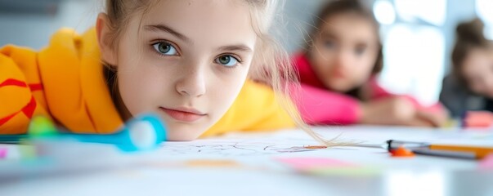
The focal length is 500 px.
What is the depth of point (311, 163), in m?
0.38
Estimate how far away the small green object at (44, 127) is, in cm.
35.8
